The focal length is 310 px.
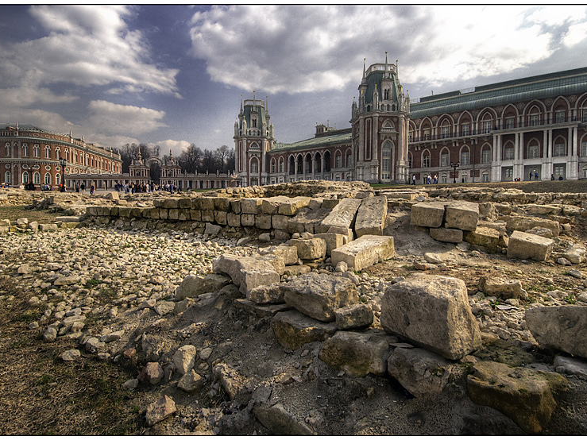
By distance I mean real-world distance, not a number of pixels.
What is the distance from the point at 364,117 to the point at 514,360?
1831 inches

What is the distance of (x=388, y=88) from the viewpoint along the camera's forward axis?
44824 millimetres

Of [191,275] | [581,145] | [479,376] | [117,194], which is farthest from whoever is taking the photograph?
[581,145]

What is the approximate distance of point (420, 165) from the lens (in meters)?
50.8

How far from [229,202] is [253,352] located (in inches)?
301

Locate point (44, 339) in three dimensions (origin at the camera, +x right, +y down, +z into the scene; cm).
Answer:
(-318, 153, 394)

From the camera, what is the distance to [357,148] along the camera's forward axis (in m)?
47.9

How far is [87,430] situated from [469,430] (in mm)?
3006

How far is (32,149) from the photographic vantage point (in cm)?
5658

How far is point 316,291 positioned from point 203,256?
5.02m

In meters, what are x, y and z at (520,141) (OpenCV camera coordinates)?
(31.64, -10.89, 42.96)

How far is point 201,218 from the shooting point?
448 inches

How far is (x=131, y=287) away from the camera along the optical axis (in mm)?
5474

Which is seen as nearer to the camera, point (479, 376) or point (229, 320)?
point (479, 376)

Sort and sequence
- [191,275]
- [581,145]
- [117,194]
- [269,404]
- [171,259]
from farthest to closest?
[581,145]
[117,194]
[171,259]
[191,275]
[269,404]

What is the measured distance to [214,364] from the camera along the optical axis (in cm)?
306

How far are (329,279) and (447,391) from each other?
61.4 inches

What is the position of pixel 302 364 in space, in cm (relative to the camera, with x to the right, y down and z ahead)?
(8, 130, 278)

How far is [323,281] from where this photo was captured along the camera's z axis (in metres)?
3.40

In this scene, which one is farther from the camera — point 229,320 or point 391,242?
point 391,242

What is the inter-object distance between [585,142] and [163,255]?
5368 centimetres

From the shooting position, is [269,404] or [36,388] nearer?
[269,404]

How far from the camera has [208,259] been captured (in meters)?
7.31
